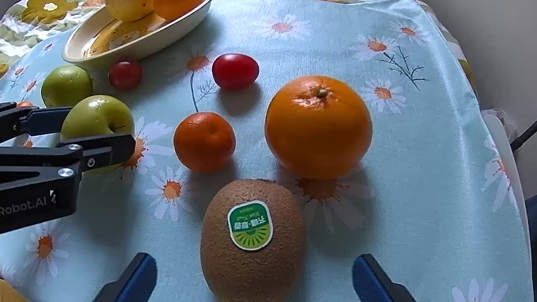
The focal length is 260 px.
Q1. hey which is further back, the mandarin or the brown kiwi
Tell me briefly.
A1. The mandarin sits farther back.

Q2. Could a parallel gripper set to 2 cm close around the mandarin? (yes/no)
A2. no

